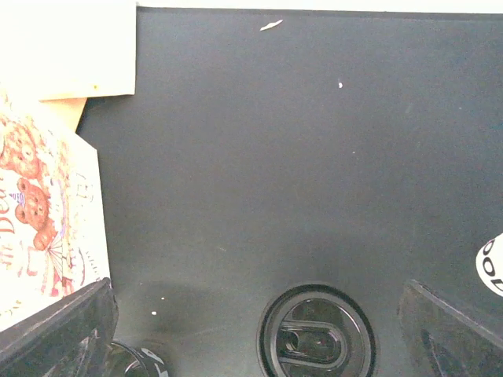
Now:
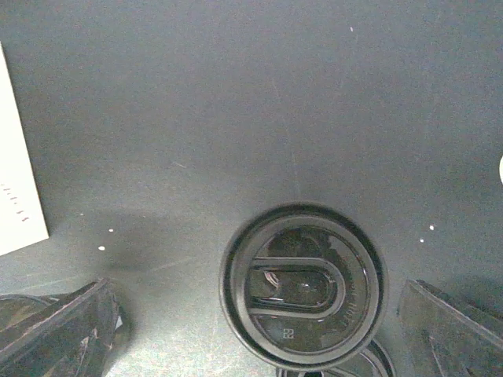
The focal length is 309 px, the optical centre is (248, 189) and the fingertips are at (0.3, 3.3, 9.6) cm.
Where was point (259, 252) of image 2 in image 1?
[286, 316]
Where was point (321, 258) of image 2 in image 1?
[330, 323]
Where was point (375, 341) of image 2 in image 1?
out of view
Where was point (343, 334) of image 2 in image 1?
out of view
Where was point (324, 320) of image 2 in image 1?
[332, 369]
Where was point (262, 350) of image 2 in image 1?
out of view
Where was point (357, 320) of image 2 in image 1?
[356, 371]
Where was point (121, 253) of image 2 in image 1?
[169, 318]
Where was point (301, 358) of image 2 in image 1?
out of view
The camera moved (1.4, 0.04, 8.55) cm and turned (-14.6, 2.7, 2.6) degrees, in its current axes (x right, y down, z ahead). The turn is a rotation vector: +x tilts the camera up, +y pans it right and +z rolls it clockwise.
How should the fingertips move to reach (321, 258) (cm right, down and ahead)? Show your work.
Match in image 1: (330, 323)
Lens distortion: small
With the camera's turn undone = (330, 323) rotated by (14.6, -2.7, -2.6) degrees = (313, 233)
Parallax in y = 233 - 258 = -25 px
Pixels from centre = 233 - 189 = 44 px
Depth = (focal length * move down - pixels from centre * move ahead) / parallax = (309 * 0.04 - 44 * 8.55) / (-25) = (12.36 - 376.2) / (-25) = -363.84 / (-25) = 14.6 cm
Right of the camera = (x - centre x) * depth / focal length = (321 - 248) * 14.6 / 309 = 3.4 cm
Down from the camera = (y - centre y) * depth / focal length = (258 - 189) * 14.6 / 309 = 3.3 cm
Offset = (right, down, depth) - fingertips = (3.4, 3.3, 14.6) - (0.3, 3.3, 9.6) = (3.1, 0.0, 5.0) cm
Would closing now pinch that exact spot? no
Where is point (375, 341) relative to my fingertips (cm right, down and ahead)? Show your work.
Match in image 1: out of view, so can't triangulate
Estimated depth: about 23.6 cm
Right of the camera: about 9.8 cm
Down from the camera: about 11.8 cm
Offset = (right, down, depth) - fingertips = (9.8, 11.8, 23.6) - (0.3, 3.3, 9.6) = (9.5, 8.5, 14.0) cm
Would closing now pinch that exact spot? no
